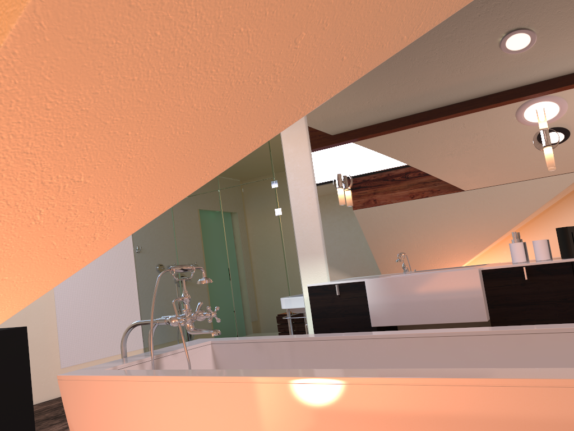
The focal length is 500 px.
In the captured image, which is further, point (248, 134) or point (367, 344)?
point (367, 344)

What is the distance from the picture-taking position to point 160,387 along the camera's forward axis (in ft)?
5.18

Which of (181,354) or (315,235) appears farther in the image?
(315,235)

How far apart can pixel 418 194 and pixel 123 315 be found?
3.82m

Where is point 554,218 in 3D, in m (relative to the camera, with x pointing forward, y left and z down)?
(2.74, -1.48, -0.10)

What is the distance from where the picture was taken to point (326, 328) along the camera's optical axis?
9.96 ft

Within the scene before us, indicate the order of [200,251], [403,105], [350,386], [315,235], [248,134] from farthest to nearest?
[200,251]
[315,235]
[403,105]
[350,386]
[248,134]

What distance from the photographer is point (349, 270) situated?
3346 millimetres

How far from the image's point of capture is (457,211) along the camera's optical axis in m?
3.00

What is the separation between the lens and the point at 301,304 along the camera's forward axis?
372cm

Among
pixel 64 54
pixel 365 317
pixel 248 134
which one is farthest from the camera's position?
pixel 365 317

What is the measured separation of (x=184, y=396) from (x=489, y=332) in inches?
41.6

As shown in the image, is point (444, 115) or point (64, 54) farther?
point (444, 115)

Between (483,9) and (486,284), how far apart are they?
1.68m

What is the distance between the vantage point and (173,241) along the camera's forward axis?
18.2 ft

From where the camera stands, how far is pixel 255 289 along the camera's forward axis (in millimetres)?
4996

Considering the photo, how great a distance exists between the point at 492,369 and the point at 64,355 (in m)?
4.68

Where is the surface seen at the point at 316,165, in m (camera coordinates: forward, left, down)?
(3.49, -0.21, -0.49)

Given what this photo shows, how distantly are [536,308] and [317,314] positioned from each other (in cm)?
121

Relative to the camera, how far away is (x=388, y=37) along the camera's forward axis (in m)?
0.84

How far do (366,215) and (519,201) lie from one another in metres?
0.93

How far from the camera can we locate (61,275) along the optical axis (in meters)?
0.90

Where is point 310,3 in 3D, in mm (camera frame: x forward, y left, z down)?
(674, -32, -314)
